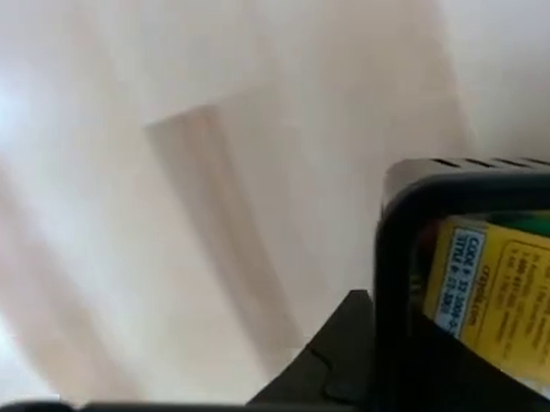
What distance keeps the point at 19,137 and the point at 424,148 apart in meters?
0.123

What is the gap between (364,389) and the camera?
0.062m

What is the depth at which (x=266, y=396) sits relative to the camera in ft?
0.198

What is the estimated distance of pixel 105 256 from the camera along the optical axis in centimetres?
16.6

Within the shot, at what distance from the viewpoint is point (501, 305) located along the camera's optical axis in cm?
10.5

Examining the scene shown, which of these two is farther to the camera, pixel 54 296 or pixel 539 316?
pixel 54 296

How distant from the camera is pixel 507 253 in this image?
0.102 meters

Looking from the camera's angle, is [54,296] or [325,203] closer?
[325,203]

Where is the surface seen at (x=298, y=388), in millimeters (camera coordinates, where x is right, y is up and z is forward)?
(3, -24, 62)

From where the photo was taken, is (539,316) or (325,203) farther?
(325,203)

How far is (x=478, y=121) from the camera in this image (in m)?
0.122

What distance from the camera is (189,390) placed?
7.21 inches

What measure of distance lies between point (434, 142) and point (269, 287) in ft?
0.232

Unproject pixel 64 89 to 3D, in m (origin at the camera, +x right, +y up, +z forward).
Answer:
(-0.060, 0.034, 0.146)

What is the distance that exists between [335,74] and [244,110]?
0.091ft

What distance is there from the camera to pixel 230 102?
136mm
